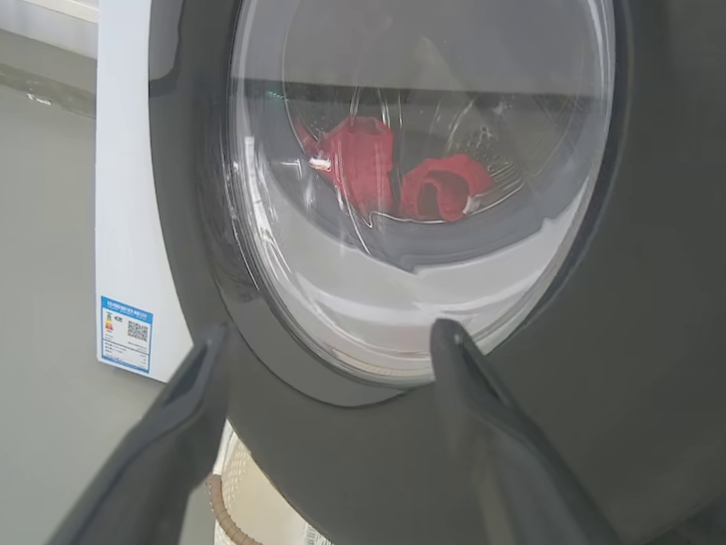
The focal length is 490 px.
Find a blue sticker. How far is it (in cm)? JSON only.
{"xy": [126, 332], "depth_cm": 58.2}
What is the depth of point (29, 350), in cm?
59.0
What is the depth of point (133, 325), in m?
0.58
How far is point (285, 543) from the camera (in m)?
0.52
